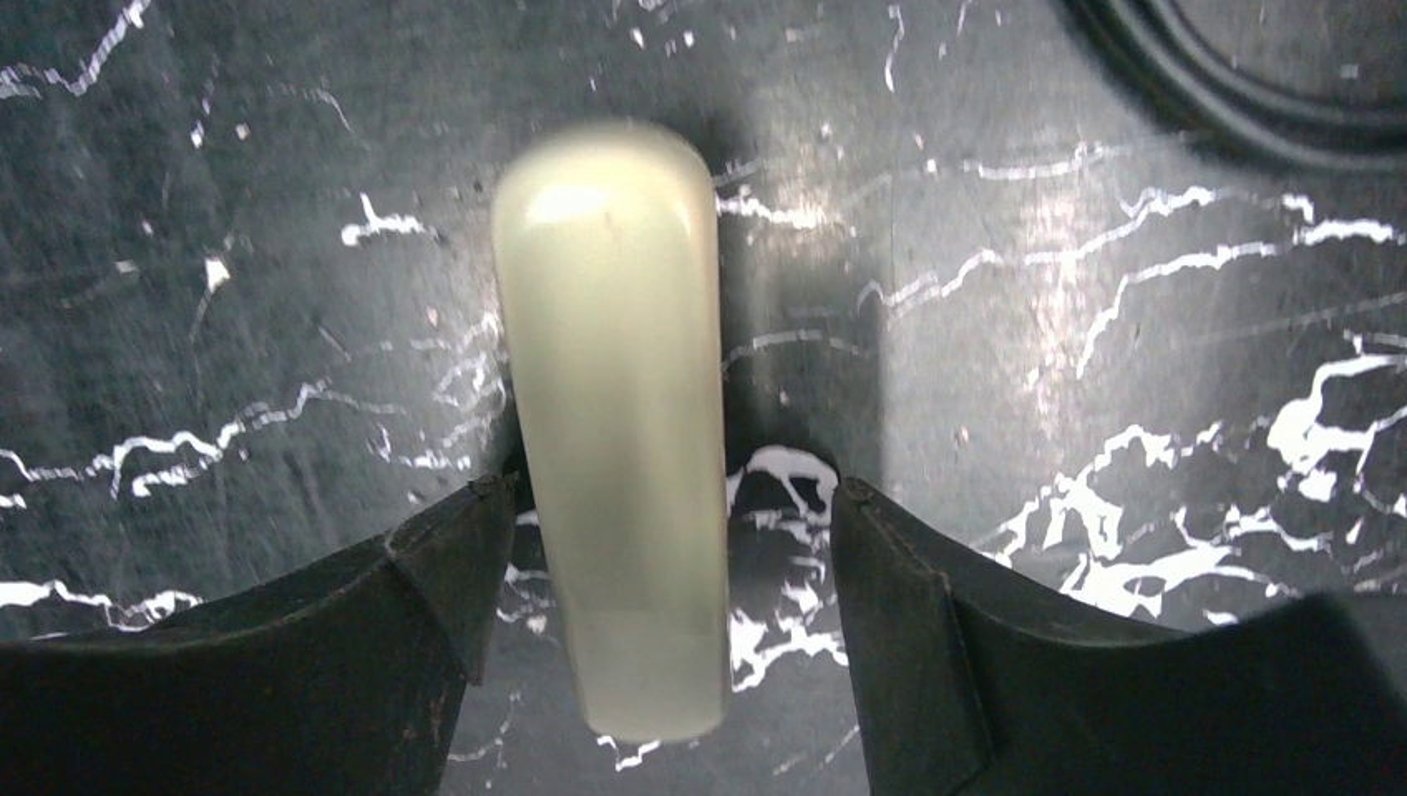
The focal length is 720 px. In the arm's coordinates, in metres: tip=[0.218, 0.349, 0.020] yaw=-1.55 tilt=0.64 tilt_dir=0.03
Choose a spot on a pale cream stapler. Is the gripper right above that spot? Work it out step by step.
Pale cream stapler: pixel (613, 415)
Spot straight below the gripper: (667, 490)
Gap right in the image ≈ -0.006 m
Gap up in the image ≈ 0.025 m
Image right, in the arm's axes = (cos(yaw), sin(yaw)) = (cos(-1.55), sin(-1.55)) = (0.021, -1.000)
Image up, in the arm's axes = (-sin(yaw), cos(yaw)) = (1.000, 0.021)
Move = gap right × image right + gap up × image up = -0.006 × (0.021, -1.000) + 0.025 × (1.000, 0.021) = (0.025, 0.007) m
Target = tip + move = (0.218, 0.349) + (0.025, 0.007) = (0.243, 0.356) m
Distance to move = √(0.025² + 0.007²) = 0.026 m
Lined up (within 0.02 m)? 0.026 ≥ 0.02, so no
